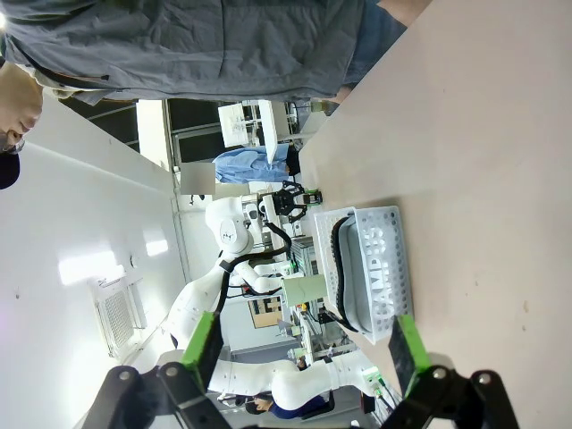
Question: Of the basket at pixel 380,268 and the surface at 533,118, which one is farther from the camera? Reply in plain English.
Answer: Looking at the surface at 533,118 and the basket at pixel 380,268, the one further back is the basket at pixel 380,268.

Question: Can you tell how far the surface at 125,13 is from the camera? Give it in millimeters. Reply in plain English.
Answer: From the viewpoint of this photo, the surface at 125,13 is 367 mm away.

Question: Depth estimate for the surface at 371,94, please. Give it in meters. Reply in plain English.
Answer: Measured from the camera, the surface at 371,94 is 0.476 m away.

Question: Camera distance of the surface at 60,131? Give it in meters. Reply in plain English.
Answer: Looking through the camera, the surface at 60,131 is about 2.032 m away.

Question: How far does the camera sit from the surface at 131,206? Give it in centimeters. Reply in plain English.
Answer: The distance from the camera to the surface at 131,206 is 336.3 cm.

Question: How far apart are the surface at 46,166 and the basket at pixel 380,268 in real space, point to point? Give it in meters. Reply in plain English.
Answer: The actual distance between the surface at 46,166 and the basket at pixel 380,268 is close to 2.384 m.

